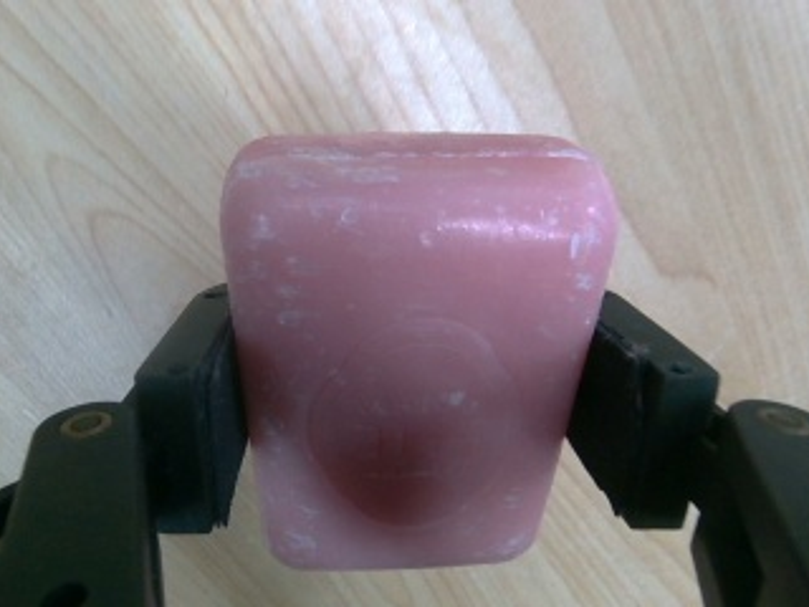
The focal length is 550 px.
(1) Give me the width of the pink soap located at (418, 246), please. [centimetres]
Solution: 4.6 centimetres.
